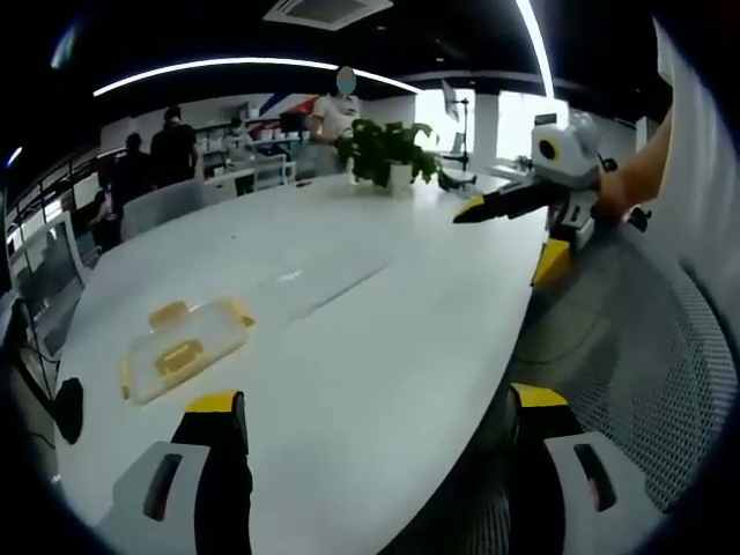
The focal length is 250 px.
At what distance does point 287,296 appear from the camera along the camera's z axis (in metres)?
0.315

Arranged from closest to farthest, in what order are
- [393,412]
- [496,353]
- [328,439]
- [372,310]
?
[328,439], [393,412], [496,353], [372,310]

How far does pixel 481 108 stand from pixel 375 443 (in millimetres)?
5808

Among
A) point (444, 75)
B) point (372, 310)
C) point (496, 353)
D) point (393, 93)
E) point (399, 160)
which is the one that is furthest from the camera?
point (393, 93)

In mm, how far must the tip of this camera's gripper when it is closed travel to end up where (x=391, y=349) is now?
117

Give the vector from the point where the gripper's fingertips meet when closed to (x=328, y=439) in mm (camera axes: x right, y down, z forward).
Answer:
(-33, 71, 30)

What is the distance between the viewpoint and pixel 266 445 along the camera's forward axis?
0.468 feet

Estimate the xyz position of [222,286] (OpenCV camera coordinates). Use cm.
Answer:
(-24.2, 1.2, 33.3)

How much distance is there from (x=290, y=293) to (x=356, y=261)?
0.125 meters

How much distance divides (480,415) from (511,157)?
5368mm

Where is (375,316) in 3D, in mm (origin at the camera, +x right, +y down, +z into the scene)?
(-1, 43, 282)

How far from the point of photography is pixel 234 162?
335.1 centimetres

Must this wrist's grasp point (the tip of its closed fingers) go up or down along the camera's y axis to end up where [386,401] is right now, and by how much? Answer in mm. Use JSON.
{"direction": "down", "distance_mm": 51}

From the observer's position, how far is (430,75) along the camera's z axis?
4.013 m

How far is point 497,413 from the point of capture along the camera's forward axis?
16.7cm

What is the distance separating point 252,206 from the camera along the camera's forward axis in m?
0.786

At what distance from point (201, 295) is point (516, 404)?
40.2cm

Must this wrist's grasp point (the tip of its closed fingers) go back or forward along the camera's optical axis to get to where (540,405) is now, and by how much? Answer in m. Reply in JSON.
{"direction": "back", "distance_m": 0.051}

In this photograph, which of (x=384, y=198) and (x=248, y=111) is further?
(x=248, y=111)

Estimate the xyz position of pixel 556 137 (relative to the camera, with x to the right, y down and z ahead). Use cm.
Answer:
(19.1, -15.0, 17.4)

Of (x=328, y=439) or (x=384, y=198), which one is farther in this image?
(x=384, y=198)

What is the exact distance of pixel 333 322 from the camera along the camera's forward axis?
0.273 m

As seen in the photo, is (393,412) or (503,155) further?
(503,155)

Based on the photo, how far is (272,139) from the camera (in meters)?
4.162

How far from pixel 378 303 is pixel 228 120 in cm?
547.7

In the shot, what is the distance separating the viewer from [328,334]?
10.04 inches

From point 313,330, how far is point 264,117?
5564 millimetres
